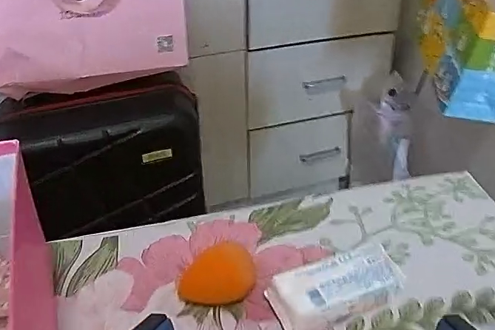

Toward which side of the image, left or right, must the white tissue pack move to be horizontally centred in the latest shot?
left
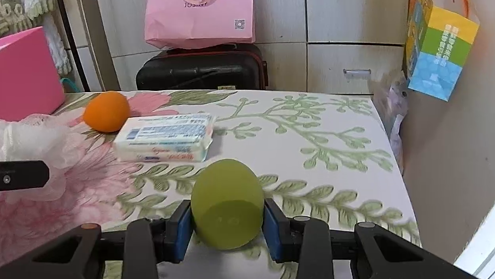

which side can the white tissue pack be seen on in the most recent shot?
left
